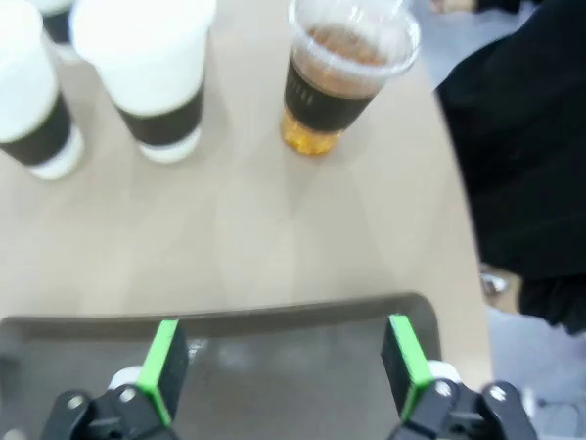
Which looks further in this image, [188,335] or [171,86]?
[188,335]

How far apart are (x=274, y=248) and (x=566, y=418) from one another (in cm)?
205.7

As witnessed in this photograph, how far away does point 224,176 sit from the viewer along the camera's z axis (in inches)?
12.44

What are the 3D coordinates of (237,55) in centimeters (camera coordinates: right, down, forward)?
(-6.1, -18.2, 36.1)

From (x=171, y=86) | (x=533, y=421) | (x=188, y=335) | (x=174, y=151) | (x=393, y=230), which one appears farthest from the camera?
(x=533, y=421)

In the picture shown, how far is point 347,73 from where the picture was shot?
19.9 centimetres

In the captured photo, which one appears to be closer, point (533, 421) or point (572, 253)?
point (572, 253)

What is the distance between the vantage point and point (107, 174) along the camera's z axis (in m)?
0.297

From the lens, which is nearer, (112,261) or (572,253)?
(112,261)

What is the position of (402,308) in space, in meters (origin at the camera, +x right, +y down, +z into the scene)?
(0.095, 0.076, 0.290)

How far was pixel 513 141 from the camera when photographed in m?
0.355

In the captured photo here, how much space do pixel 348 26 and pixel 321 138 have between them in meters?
0.124

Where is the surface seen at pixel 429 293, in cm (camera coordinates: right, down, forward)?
(13.1, 7.0, 31.8)

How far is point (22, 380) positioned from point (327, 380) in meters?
0.270

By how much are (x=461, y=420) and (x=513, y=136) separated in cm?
37.6

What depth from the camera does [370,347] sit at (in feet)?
0.949

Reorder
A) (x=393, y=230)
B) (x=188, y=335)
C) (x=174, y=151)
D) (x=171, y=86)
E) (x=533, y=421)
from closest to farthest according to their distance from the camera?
(x=171, y=86) < (x=188, y=335) < (x=174, y=151) < (x=393, y=230) < (x=533, y=421)

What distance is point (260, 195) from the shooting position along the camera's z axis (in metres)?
0.317

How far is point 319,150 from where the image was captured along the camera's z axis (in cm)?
32.7

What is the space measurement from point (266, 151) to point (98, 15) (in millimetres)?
201

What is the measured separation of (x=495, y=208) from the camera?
403 mm

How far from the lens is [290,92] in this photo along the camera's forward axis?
0.266 metres

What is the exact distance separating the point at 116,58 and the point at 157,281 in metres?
0.183
